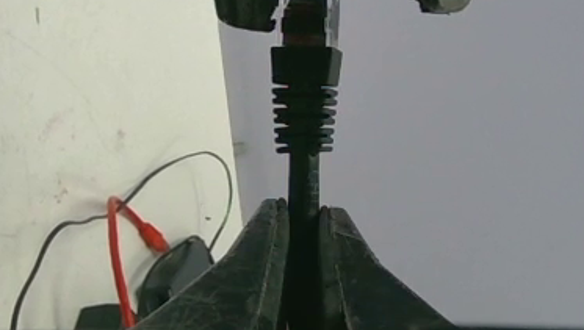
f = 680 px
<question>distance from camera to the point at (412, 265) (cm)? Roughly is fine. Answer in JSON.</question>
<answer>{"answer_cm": 80}</answer>
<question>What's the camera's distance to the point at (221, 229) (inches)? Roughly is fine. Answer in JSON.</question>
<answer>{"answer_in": 30}</answer>
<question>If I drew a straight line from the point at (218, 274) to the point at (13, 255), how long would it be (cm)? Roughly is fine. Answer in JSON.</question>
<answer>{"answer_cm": 37}</answer>
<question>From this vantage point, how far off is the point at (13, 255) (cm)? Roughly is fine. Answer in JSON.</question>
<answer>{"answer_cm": 43}</answer>
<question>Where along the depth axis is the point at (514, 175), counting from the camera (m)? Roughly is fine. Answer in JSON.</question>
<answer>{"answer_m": 0.75}</answer>
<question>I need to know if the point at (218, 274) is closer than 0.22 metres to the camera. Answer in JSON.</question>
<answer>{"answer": true}</answer>
